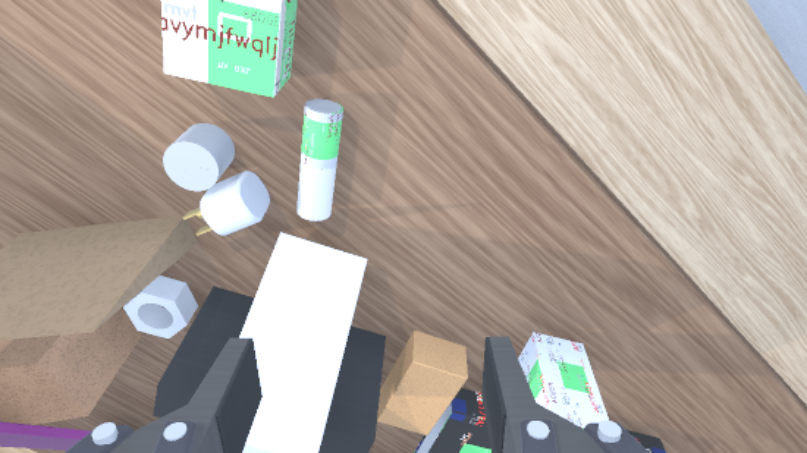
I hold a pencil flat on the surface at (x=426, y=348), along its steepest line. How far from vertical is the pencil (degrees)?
around 0 deg
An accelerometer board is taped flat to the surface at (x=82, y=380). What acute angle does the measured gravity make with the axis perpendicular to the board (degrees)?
around 90 deg
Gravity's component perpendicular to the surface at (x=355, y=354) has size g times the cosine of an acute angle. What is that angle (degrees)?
around 90 deg
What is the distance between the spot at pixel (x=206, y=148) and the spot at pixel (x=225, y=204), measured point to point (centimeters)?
around 3 cm
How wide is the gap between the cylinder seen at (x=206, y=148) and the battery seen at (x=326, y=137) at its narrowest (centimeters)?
around 4 cm
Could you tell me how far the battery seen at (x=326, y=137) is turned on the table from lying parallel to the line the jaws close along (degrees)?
around 79 deg
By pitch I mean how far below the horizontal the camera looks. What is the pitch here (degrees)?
around 57 deg
